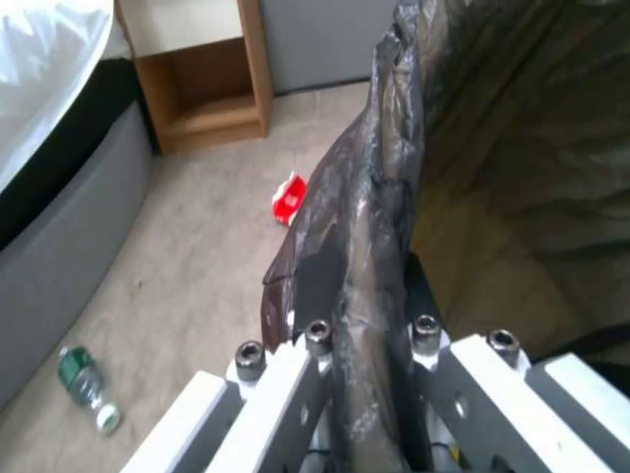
the surface at (166,251) depth (m):
0.938
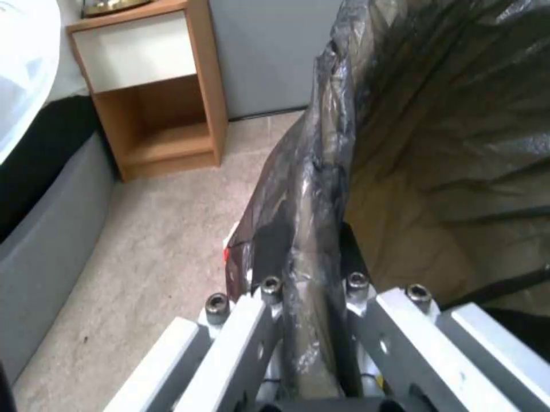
the surface at (236,213) depth (m):
0.893
